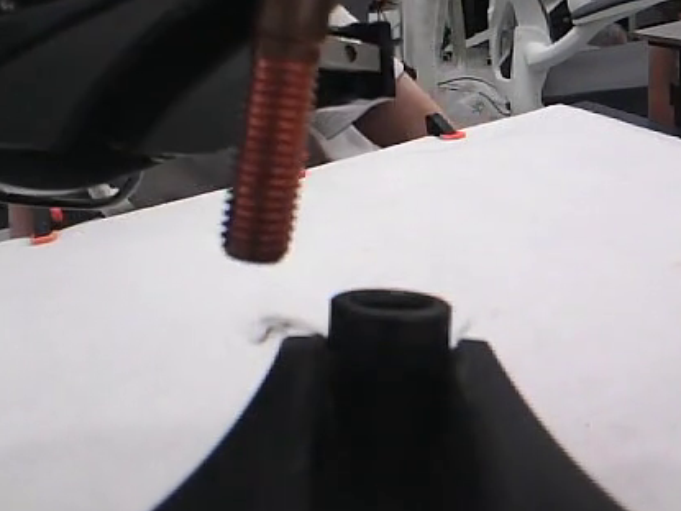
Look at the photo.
Operator: Depth estimate for the spot at 315,217, please. Give it in millimeters. A rough figure will do.
Robot: ~568 mm
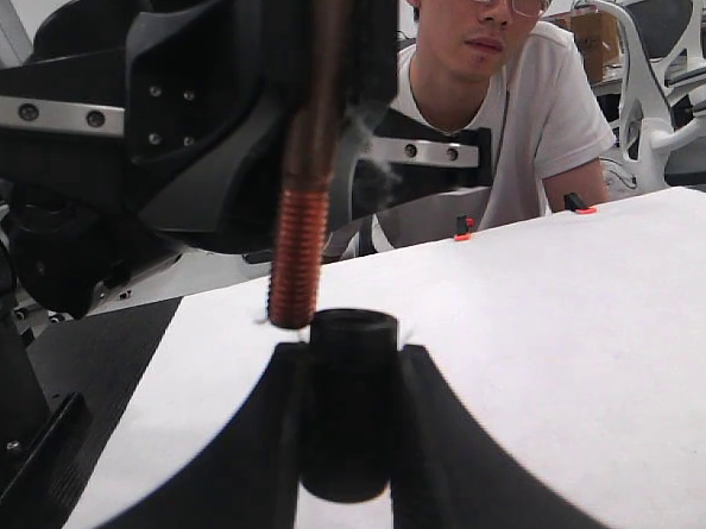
Operator: Depth estimate for the spot at 21,444, please. Give it in millimeters. A rough figure will do.
Robot: ~391 mm
